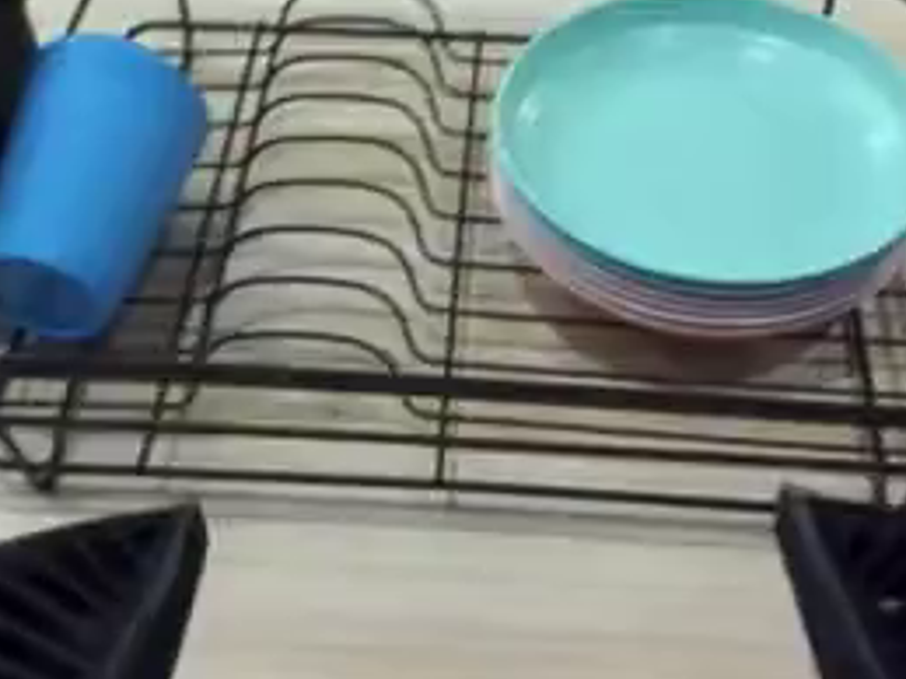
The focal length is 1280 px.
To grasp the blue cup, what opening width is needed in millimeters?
60
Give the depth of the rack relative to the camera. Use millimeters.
394
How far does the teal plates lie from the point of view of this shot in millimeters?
535
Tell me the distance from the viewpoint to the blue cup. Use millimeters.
471
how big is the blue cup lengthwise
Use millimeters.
119
